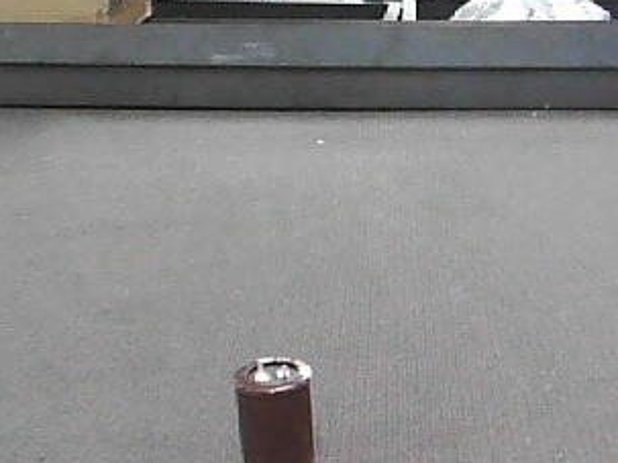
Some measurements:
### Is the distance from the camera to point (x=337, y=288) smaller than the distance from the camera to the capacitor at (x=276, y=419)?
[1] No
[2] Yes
[1]

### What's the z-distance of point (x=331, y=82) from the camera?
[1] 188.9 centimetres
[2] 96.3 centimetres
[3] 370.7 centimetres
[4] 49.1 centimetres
[2]

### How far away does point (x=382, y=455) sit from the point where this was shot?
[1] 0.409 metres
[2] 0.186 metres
[1]

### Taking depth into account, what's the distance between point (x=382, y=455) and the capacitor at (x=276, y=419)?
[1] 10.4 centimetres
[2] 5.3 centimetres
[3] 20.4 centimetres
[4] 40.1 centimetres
[2]

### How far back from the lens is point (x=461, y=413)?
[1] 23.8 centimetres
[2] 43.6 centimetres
[2]

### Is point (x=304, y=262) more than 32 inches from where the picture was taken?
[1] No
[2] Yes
[1]

